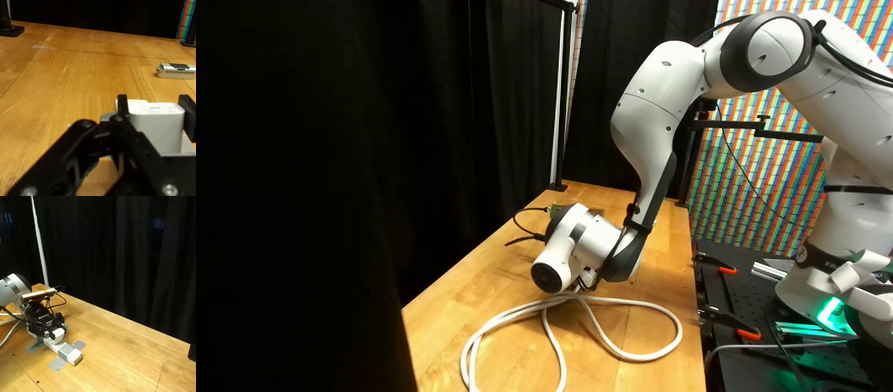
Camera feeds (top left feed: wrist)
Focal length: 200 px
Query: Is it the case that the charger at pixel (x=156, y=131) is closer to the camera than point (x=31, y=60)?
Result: yep
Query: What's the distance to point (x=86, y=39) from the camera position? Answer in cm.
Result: Approximately 60.4 centimetres.
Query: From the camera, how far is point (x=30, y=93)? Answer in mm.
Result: Its depth is about 319 millimetres.
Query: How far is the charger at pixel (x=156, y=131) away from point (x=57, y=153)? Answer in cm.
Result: Best guess: 8.1 centimetres.
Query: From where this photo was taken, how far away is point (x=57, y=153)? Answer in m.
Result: Point (x=57, y=153) sits about 0.093 metres away.
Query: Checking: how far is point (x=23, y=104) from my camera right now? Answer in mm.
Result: Around 291 millimetres.
